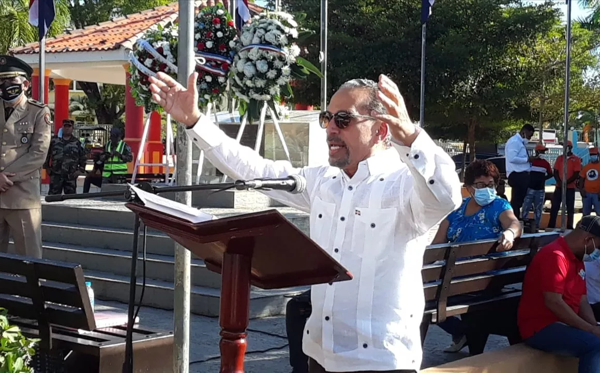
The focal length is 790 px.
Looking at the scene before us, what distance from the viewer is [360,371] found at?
2693 mm

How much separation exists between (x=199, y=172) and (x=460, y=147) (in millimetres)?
45364

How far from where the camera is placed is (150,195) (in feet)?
8.01

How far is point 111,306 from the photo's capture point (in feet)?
25.3

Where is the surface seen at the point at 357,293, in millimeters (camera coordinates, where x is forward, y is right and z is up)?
(2734, 201, -374)

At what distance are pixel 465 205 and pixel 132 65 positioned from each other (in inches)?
187

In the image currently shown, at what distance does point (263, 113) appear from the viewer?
32.0 feet

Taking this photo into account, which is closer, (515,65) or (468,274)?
(468,274)

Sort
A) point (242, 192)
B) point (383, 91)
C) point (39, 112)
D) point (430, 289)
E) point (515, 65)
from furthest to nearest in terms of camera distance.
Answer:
point (515, 65), point (242, 192), point (39, 112), point (430, 289), point (383, 91)

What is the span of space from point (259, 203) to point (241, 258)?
775 cm

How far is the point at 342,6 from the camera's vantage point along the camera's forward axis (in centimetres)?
2934

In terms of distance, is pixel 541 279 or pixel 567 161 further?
pixel 567 161

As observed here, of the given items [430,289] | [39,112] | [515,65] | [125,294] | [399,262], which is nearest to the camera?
[399,262]

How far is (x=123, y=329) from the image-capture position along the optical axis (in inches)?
191

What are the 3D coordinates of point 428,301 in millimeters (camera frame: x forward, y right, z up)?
(5402, 880, -792)

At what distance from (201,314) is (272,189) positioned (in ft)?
16.5

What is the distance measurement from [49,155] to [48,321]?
31.5 ft

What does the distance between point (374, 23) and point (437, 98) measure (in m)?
3.59

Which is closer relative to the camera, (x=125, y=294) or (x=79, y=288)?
(x=79, y=288)

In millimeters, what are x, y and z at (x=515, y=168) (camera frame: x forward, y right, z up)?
(14352, 3936, 326)

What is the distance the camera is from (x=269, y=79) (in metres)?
8.89

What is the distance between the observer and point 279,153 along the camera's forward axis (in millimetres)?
11117

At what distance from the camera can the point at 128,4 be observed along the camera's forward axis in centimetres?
3997
